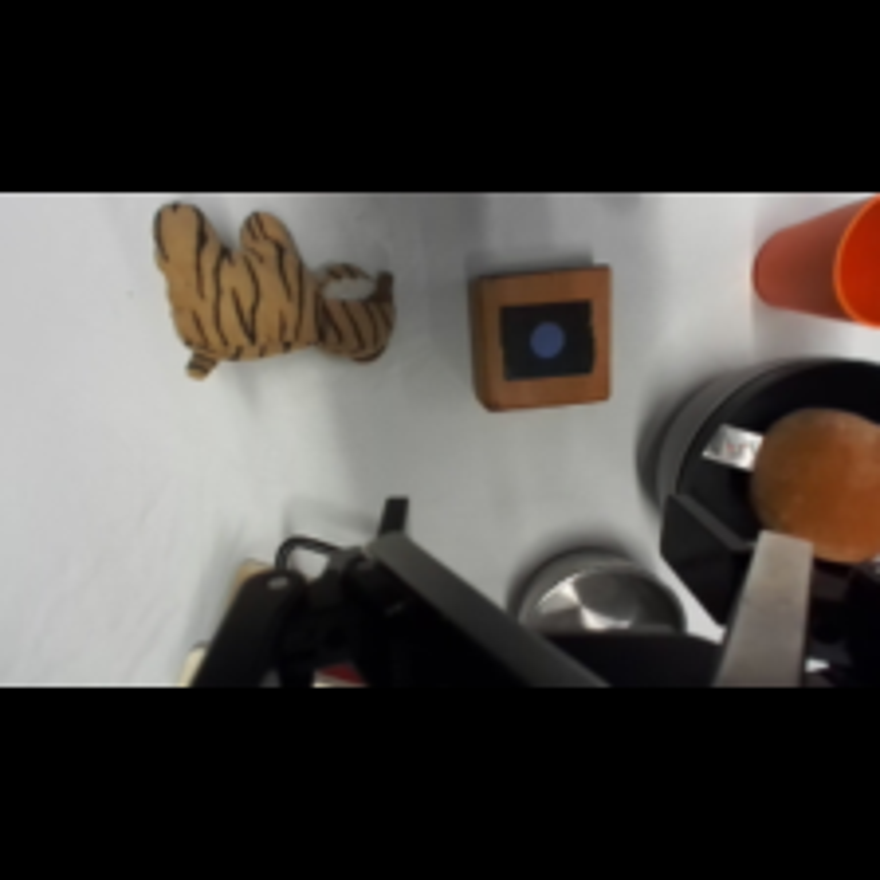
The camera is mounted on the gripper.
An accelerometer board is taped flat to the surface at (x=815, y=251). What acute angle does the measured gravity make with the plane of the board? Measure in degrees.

7 deg

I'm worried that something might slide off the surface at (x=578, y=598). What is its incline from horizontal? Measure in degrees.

3 deg

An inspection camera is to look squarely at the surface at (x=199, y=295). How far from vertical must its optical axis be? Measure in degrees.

5 deg

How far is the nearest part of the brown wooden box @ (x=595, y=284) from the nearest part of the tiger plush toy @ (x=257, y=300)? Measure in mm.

51 mm

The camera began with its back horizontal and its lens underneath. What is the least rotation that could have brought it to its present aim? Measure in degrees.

16 deg

